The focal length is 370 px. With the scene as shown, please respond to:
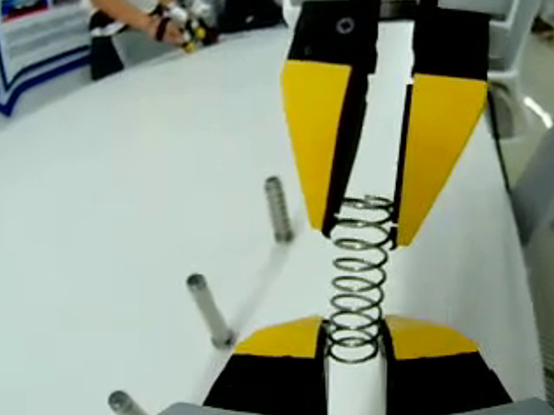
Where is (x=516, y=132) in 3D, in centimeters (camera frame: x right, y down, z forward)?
(72.6, -21.0, 95.1)

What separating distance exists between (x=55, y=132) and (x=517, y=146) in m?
1.234

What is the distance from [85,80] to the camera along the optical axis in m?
2.280

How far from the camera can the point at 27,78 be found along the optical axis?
186.2 centimetres

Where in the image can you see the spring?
(361, 275)

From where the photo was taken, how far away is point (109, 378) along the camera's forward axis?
219 mm

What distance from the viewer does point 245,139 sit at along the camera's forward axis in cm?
52.0

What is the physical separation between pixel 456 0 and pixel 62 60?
8.670 ft

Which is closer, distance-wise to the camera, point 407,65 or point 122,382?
point 122,382

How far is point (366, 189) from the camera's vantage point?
36.8cm

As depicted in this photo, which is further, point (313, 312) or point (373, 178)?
point (373, 178)

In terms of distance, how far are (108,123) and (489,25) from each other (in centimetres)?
74.4

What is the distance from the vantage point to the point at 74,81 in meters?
2.206

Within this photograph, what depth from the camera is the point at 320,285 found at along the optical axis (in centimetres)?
27.0

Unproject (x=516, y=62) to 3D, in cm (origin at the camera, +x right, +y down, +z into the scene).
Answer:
(66.0, -39.0, 82.1)

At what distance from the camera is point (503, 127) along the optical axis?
977 mm

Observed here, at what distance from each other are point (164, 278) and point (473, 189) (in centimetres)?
29.8

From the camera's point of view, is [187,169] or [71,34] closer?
[187,169]
